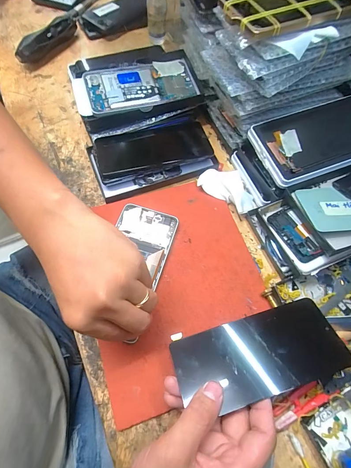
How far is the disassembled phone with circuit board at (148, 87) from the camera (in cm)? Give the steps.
Endpoints: (87, 95), (194, 78)
Actual span ≈ 16.2 cm
Span in the image = √((194 - 87)² + (95 - 78)²) = 108 px
Focal length ≈ 270 px
Distance from the camera = focal length × actual span / span in the image = 270 × 16.2 / 108 = 40.5 cm
